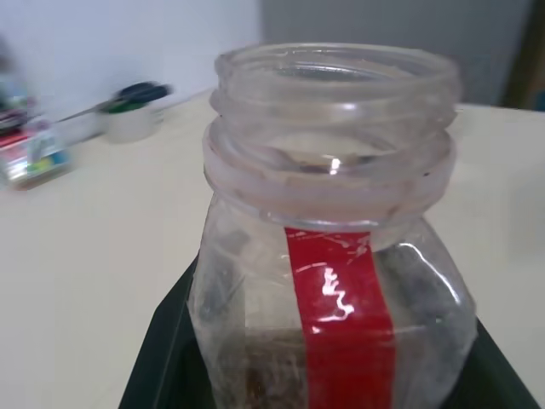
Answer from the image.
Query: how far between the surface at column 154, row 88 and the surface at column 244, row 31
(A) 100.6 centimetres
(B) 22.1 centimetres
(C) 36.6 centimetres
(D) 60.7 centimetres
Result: (C) 36.6 centimetres
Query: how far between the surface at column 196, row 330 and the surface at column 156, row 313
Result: 1.2 centimetres
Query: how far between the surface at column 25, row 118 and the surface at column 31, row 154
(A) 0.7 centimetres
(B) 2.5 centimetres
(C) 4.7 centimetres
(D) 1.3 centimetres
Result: (C) 4.7 centimetres
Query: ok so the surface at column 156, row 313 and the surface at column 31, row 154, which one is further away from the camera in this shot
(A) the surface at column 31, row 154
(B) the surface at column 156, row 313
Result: (A) the surface at column 31, row 154
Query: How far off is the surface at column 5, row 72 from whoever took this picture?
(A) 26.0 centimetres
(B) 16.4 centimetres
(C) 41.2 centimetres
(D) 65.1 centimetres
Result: (C) 41.2 centimetres
